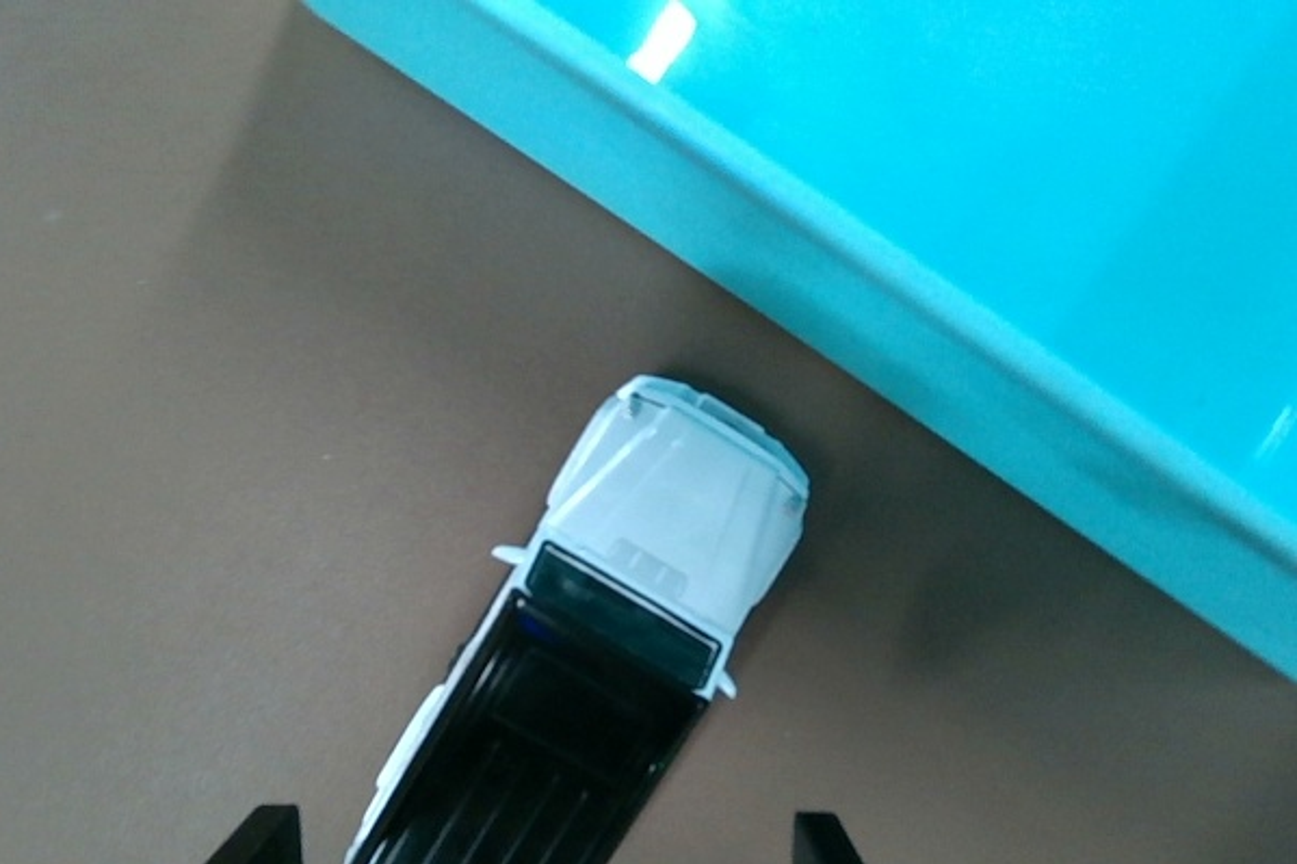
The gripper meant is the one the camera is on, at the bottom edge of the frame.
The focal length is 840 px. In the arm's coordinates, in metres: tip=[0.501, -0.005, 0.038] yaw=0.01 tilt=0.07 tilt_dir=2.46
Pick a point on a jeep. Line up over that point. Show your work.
Jeep: at (581, 758)
Going straight down, the gripper lands at: (554, 828)
Offset right in the image ≈ 0.006 m
Offset up in the image ≈ 0.016 m
Image right, in the arm's axes = (cos(yaw), sin(yaw)) = (cos(0.01), sin(0.01)) = (1.000, 0.010)
Image up, in the arm's axes = (-sin(yaw), cos(yaw)) = (-0.010, 1.000)
Move = offset right · image right + offset up · image up = 0.006 · (1.000, 0.010) + 0.016 · (-0.010, 1.000) = (0.006, 0.016) m
Goal = tip + move = (0.501, -0.005) + (0.006, 0.016) = (0.507, 0.011) m
Length of the move = √(0.006² + 0.016²) = 0.017 m
Lined up already (within 0.02 m)? 0.017 < 0.02, so yes
